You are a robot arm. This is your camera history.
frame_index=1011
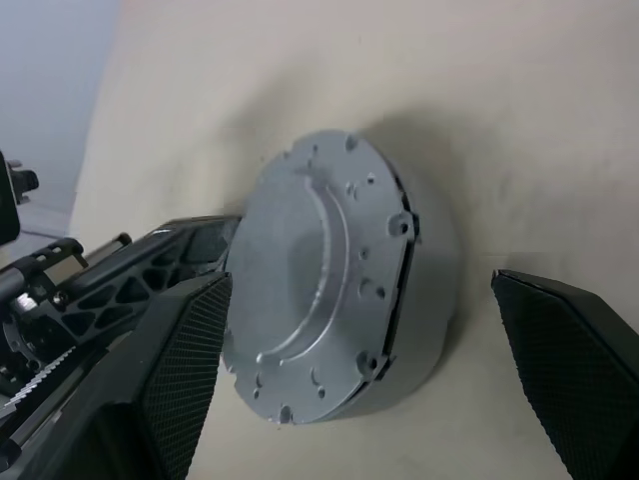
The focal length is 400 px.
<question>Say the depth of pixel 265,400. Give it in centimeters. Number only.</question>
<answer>12</answer>
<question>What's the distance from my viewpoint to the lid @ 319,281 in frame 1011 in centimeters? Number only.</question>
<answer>11</answer>
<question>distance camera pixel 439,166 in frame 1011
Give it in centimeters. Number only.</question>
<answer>13</answer>
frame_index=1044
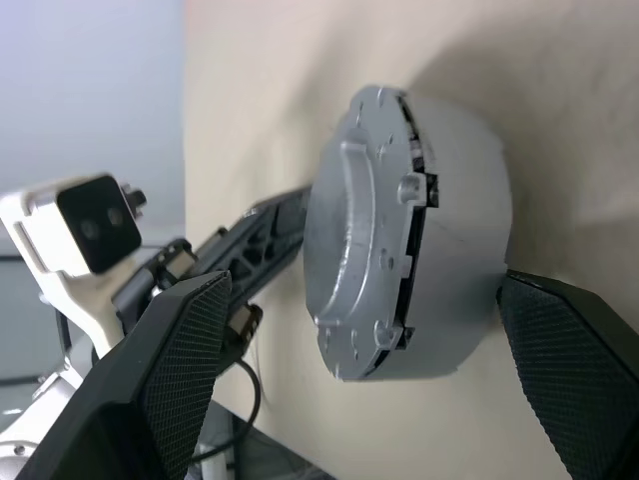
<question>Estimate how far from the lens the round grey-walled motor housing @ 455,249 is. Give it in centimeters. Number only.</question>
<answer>8</answer>
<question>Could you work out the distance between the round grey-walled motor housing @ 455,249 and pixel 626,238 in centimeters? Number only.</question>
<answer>4</answer>
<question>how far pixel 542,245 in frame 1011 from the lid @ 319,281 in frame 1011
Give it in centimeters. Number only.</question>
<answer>6</answer>
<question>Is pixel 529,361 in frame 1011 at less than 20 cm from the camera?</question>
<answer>Yes.</answer>
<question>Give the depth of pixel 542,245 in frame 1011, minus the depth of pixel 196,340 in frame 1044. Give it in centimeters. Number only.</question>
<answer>3</answer>
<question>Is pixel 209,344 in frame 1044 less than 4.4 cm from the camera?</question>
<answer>No.</answer>
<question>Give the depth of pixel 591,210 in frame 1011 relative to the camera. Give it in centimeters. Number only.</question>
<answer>10</answer>
